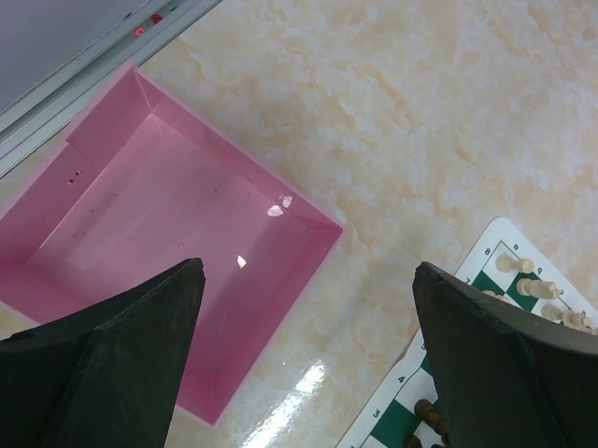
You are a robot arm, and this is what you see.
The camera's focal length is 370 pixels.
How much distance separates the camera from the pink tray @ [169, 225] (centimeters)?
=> approximately 27.8 centimeters
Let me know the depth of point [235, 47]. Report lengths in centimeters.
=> approximately 29.9 centimeters
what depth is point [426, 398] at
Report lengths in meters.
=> approximately 0.331 meters
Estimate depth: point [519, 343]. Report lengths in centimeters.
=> approximately 7.3 centimeters
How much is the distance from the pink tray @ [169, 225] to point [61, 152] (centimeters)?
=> approximately 9.4 centimeters
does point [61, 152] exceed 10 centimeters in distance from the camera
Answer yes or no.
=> yes
